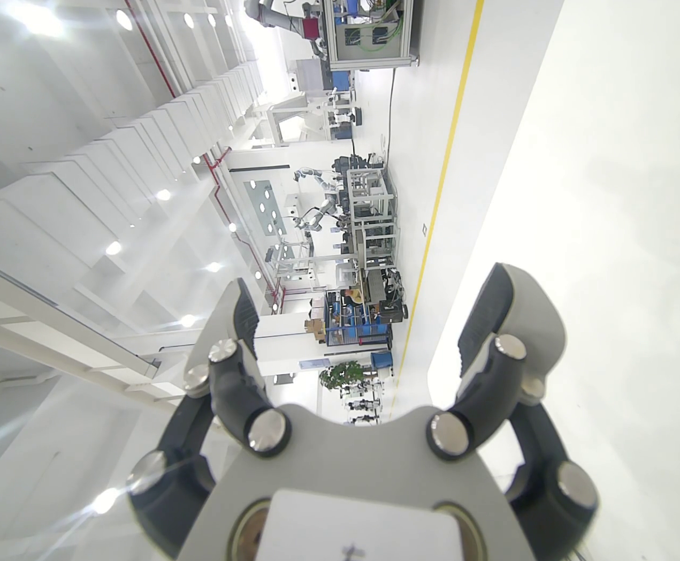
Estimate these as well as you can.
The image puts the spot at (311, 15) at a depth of 2.16 m.
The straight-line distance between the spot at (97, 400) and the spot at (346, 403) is 4.98 m.
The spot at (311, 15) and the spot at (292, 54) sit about 4.17 m from each other.
